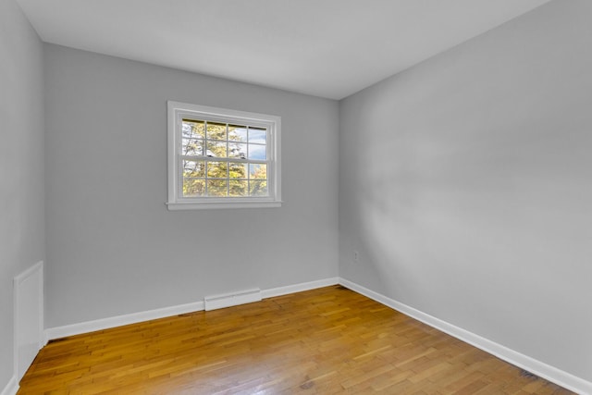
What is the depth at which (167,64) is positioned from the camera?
2959mm

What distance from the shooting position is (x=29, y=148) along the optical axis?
2.21 meters

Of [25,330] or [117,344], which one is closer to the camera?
[25,330]

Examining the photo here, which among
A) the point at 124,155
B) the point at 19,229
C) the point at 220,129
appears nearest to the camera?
the point at 19,229

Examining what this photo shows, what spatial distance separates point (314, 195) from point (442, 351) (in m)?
2.27

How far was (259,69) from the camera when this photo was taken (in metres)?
3.10

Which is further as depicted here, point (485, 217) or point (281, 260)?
point (281, 260)

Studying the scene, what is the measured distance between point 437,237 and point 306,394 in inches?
71.8

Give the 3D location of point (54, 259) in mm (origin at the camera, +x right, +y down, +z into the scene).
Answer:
(-2164, 555, 2588)

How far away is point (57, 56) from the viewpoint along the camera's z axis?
102 inches

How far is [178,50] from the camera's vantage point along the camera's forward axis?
2678 mm

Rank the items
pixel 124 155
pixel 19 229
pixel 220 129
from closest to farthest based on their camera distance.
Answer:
pixel 19 229, pixel 124 155, pixel 220 129

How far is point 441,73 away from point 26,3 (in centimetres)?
336

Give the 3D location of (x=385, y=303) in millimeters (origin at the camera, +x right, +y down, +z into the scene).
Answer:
(1041, 1241, 3373)

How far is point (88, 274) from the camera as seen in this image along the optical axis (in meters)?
2.71

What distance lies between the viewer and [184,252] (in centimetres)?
313

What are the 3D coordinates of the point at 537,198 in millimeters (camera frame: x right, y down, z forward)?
(1748, 7, 2090)

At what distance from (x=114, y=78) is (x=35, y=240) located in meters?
1.62

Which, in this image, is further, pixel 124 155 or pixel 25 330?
pixel 124 155

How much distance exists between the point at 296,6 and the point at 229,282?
2.82m

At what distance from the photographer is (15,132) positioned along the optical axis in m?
1.97

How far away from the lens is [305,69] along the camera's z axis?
3.12 metres

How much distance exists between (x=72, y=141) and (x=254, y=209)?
6.23 ft
